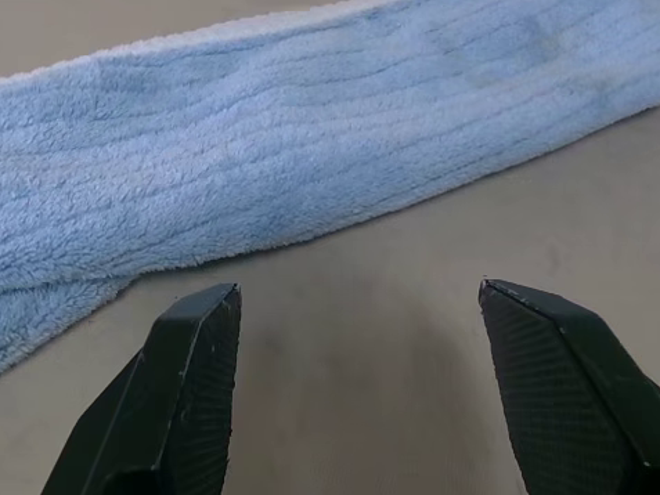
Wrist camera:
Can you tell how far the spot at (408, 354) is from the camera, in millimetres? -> 149mm.
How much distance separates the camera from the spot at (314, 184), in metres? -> 0.144m.
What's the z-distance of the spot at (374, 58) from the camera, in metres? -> 0.165m.
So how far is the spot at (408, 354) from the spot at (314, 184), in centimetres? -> 5.3cm.
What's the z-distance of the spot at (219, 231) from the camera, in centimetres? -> 13.6cm.
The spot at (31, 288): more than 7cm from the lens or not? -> Yes.
